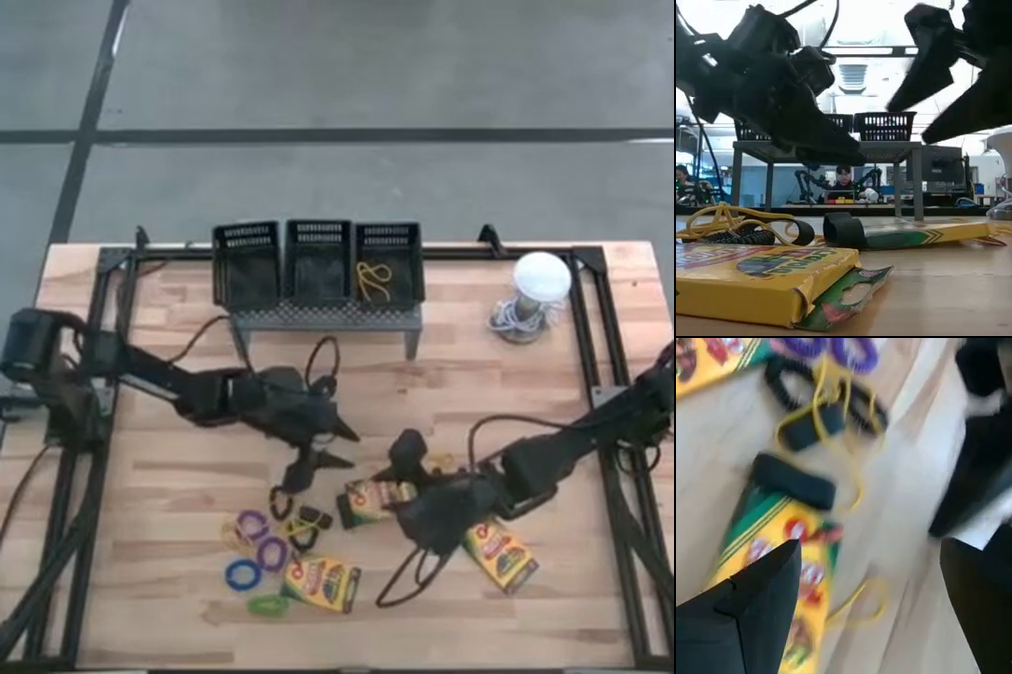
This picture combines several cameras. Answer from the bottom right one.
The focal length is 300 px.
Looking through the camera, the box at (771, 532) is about 17.8 cm away.
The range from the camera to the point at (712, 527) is 17.0 cm.
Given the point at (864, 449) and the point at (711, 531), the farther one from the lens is the point at (864, 449).
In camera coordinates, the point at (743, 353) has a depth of 19.4 cm.
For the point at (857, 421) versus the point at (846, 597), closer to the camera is the point at (846, 597).
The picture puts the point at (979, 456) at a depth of 16.4 cm.
